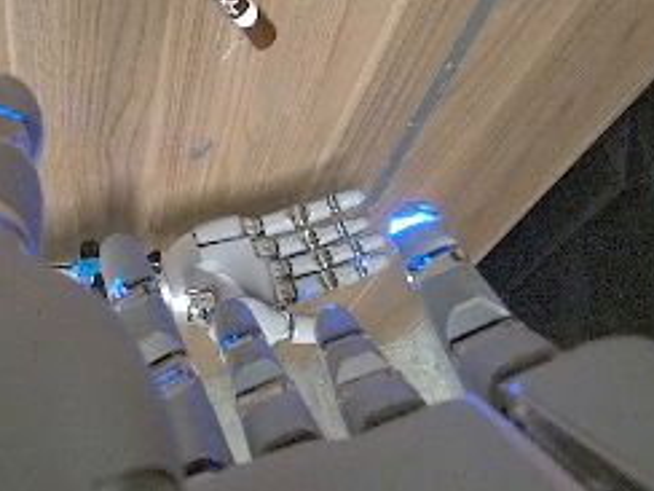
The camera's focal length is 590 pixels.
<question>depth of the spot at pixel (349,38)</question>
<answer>0.491 meters</answer>
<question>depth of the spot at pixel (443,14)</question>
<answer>0.518 meters</answer>
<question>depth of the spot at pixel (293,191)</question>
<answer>0.622 meters</answer>
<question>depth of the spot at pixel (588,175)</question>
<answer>0.806 meters</answer>
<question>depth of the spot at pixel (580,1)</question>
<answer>0.576 meters</answer>
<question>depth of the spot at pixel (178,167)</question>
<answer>0.519 meters</answer>
